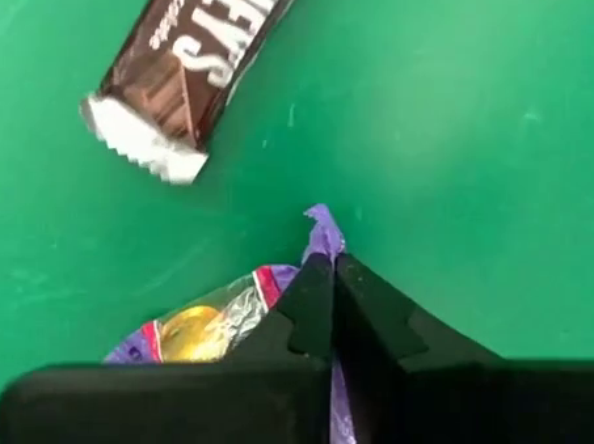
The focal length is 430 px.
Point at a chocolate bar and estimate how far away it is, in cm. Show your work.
Position in the image: (213, 12)
Edge pixels: (137, 22), (239, 78)
Apparent size = √((239 − 137)² + (78 − 22)²) = 116 px
Real size ≈ 2.6 cm
Depth = focal length × real size / apparent size = 430 × 2.6 / 116 = 9.6 cm
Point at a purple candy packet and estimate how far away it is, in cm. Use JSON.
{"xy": [201, 330], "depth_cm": 11.7}
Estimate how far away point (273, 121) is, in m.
0.109
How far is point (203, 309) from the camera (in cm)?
11.8
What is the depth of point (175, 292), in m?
0.119
